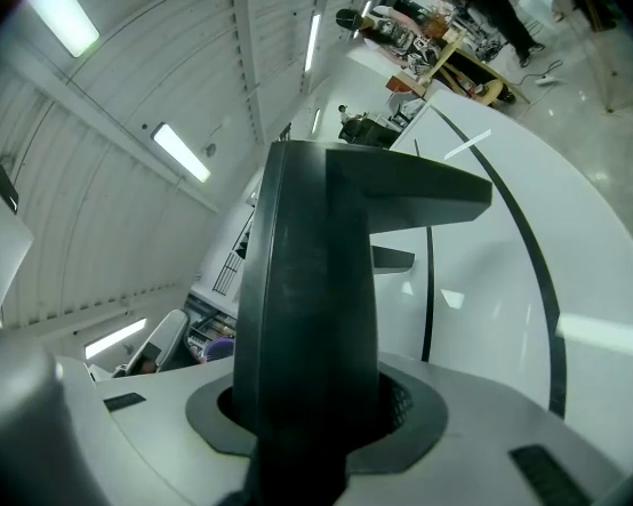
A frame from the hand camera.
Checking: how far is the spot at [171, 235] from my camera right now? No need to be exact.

Depth: 246 cm.

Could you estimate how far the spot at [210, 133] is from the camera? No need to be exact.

Depth: 213 cm.

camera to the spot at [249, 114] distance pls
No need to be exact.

It's 267 cm away.

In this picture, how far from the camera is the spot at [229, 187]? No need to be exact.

That's 358 cm.

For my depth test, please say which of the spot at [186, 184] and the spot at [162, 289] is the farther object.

The spot at [162, 289] is more distant.

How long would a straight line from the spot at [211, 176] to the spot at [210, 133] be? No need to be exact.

Close to 85 cm.

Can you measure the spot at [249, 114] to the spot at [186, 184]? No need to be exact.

roughly 183 cm

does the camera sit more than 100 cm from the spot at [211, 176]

yes

